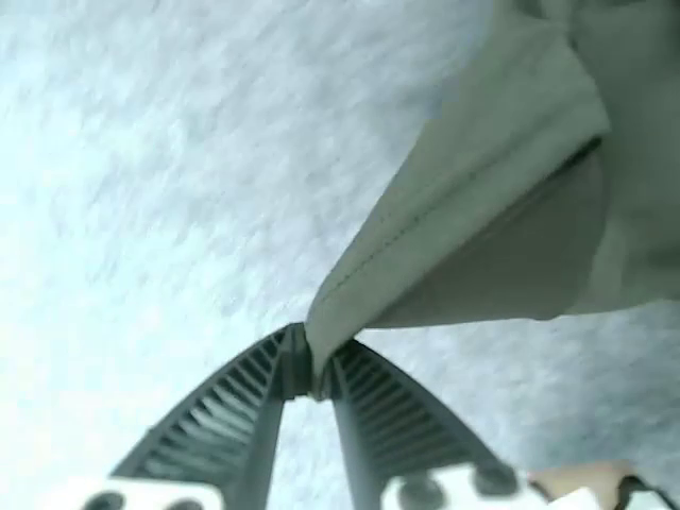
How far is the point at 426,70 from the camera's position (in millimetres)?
227

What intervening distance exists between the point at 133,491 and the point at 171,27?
236mm

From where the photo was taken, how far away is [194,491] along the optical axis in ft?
0.243

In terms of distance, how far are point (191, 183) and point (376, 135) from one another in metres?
0.102

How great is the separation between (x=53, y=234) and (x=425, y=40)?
22.9 cm

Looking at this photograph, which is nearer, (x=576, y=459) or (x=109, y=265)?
(x=576, y=459)

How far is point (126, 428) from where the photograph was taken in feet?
0.957

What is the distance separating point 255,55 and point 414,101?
0.271 feet

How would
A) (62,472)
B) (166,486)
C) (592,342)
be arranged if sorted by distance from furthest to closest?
(62,472), (592,342), (166,486)

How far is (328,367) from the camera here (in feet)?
0.397

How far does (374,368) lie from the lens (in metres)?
0.113

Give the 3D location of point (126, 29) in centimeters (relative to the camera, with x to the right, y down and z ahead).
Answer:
(-11.0, -11.8, 25.0)

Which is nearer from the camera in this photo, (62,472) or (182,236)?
(182,236)

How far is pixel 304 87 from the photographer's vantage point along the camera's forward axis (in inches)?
9.34

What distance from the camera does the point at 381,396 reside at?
102 millimetres

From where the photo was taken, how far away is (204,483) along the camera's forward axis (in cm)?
7.8

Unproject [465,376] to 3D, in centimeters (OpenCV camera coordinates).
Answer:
(6.6, 6.2, 24.7)

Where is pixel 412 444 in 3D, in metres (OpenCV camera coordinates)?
(0.014, 0.035, 0.088)

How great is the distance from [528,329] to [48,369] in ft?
0.918

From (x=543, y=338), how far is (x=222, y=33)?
22.0 cm

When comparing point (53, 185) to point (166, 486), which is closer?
point (166, 486)

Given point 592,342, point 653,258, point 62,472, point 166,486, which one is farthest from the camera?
point 62,472

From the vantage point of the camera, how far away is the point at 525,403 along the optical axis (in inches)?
9.60
